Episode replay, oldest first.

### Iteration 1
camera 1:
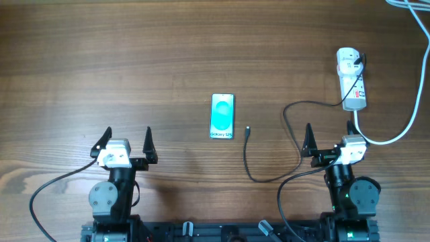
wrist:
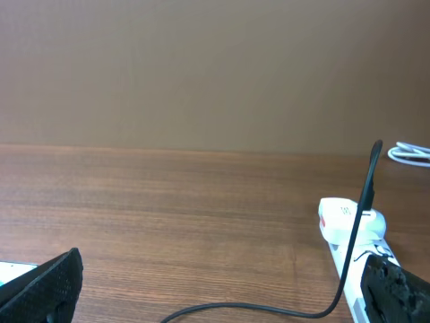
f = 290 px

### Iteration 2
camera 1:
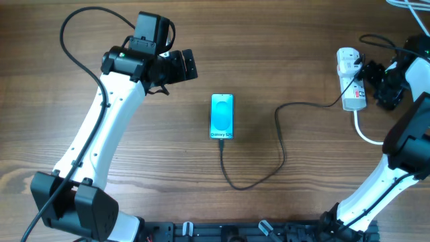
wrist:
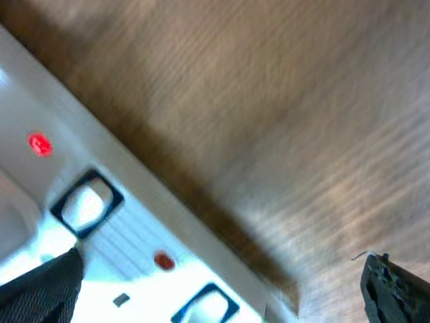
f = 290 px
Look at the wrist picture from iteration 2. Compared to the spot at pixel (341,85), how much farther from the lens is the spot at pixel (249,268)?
2.6 centimeters.
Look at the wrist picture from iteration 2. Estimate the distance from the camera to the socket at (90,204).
9.2 centimeters.
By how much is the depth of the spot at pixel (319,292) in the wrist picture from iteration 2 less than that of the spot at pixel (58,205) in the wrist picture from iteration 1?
34.7 centimeters.
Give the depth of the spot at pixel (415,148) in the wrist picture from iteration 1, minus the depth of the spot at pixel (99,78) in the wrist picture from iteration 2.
49.2 centimeters.
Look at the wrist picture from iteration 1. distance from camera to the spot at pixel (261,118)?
60.9 centimeters.
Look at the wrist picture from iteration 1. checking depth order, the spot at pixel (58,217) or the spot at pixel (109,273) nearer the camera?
The spot at pixel (109,273).
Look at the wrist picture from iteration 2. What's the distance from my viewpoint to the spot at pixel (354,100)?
8.8 centimeters.
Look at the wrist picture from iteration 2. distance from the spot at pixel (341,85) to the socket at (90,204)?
8.6 centimeters.
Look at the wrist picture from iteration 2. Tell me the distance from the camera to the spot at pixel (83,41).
10.0 centimeters.
